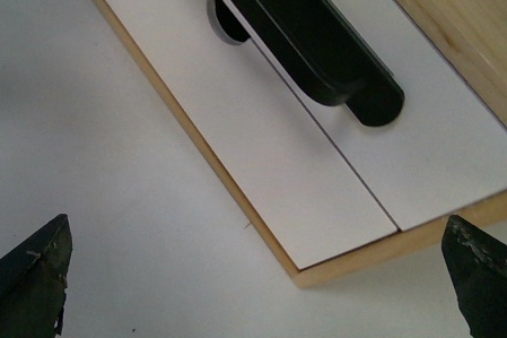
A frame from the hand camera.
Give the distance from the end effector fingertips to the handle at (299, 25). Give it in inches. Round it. 5
